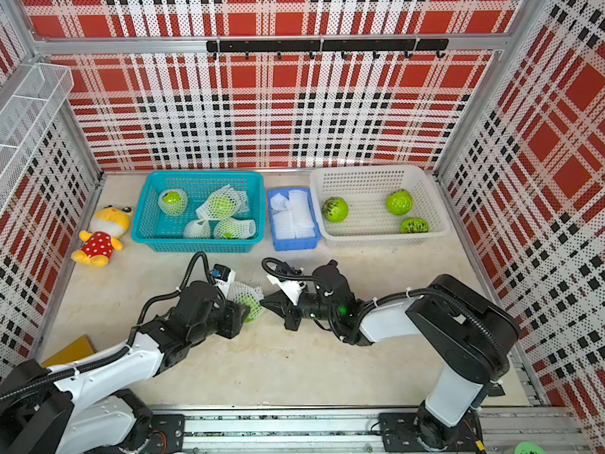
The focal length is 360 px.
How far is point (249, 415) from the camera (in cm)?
78.0
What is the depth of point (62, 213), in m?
1.082
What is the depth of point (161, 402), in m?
0.792
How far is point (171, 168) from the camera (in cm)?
128.2
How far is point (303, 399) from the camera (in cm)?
80.1
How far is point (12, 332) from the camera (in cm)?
84.8
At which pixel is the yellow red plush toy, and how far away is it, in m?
(111, 222), 1.014 m
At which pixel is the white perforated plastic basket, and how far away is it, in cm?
(376, 222), 109.8 cm
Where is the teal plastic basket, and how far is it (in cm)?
(203, 211), 100.0 cm
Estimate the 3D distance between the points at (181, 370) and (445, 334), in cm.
58.9
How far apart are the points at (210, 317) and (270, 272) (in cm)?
16.7
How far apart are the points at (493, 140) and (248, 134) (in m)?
0.703
